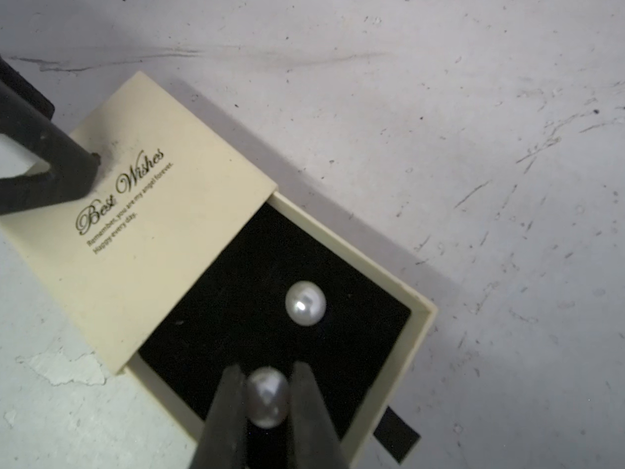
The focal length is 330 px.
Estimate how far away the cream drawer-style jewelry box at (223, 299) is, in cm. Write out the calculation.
Actual size ≈ 13.5 cm
Edge pixels: (90, 194), (377, 421)
Size in the image = √((377 - 90)² + (421 - 194)²) = 366 px
Depth = focal length · actual size / size in the image = 330 · 13.5 / 366 = 12.2 cm
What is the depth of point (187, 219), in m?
0.129
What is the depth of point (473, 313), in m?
0.137
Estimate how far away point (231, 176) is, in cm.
13.3
